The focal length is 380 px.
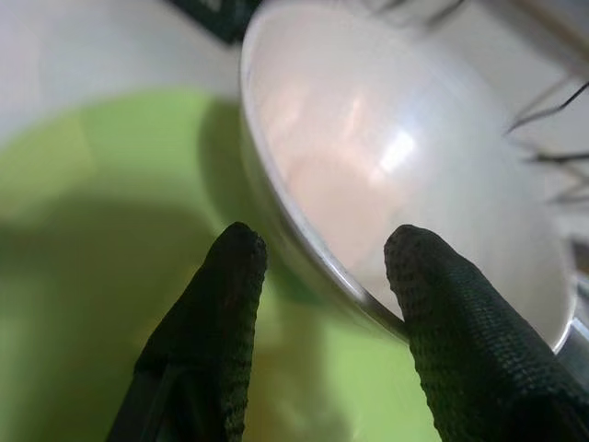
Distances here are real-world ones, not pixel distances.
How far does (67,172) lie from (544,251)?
19.4 centimetres

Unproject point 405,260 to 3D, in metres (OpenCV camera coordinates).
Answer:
(0.026, 0.009, 0.088)

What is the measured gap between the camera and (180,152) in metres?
0.17

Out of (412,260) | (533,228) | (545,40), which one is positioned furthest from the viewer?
(545,40)

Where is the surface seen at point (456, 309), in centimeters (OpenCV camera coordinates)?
(2.8, 1.5, 6.6)

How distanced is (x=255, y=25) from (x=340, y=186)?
0.296ft

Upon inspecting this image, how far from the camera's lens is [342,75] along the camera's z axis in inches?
6.85

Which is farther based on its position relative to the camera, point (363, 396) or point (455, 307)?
point (363, 396)

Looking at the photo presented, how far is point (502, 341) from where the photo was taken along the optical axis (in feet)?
0.19

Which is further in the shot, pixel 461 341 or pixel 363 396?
pixel 363 396

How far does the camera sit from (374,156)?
0.20 meters

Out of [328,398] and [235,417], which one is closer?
[235,417]

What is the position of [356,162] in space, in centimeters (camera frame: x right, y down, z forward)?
(3.1, -3.1, 19.3)

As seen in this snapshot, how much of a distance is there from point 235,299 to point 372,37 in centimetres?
14.3

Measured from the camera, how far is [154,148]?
0.16 metres

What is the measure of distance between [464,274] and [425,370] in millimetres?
20

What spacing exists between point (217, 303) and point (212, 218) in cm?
9.7

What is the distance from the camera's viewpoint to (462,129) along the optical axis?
0.621 ft

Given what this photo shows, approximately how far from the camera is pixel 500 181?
18.2 cm

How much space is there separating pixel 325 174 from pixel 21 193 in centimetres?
12.3

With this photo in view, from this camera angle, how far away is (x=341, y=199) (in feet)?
0.60

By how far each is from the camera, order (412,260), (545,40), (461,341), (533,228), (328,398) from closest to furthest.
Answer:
(461,341) < (412,260) < (328,398) < (533,228) < (545,40)

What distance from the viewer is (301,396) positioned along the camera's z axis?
13.2cm
